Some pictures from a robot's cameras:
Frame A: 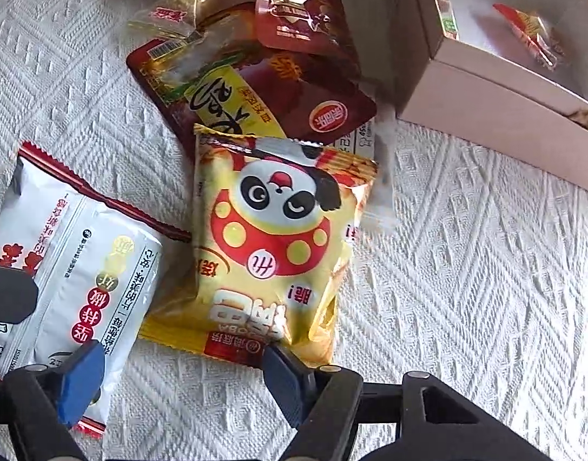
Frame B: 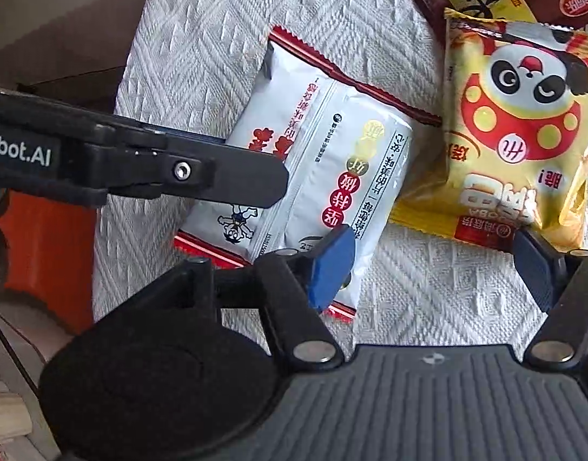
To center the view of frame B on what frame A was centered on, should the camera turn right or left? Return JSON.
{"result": "right"}

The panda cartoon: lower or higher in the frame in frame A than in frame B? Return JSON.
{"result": "lower"}

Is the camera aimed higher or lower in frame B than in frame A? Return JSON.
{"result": "lower"}

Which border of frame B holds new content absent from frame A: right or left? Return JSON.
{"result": "left"}

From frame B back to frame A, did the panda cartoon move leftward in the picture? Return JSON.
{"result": "yes"}

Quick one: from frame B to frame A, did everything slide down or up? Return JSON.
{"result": "down"}

